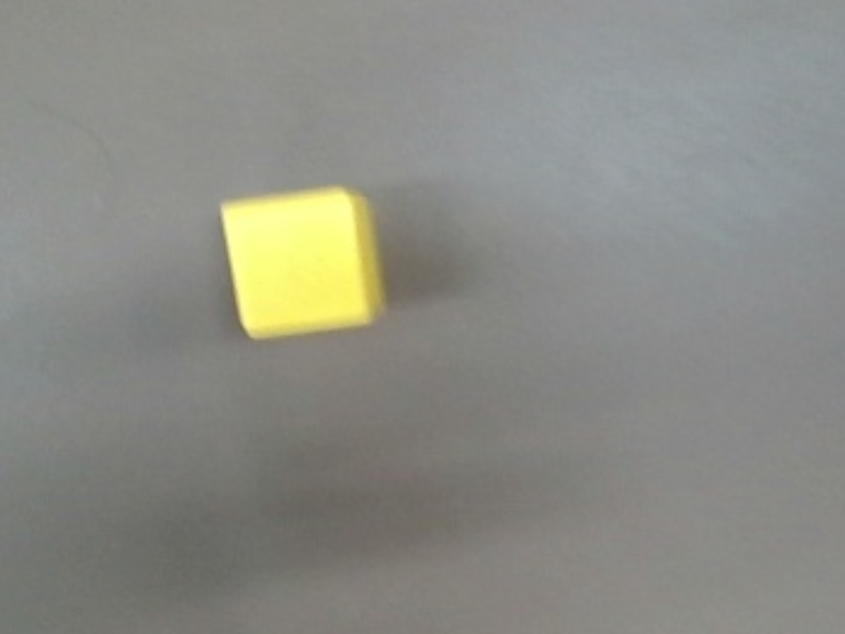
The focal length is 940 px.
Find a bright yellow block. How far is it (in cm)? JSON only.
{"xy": [302, 246], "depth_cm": 34.4}
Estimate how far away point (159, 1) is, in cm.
38.1
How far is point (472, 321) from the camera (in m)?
0.401
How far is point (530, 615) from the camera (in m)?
0.423
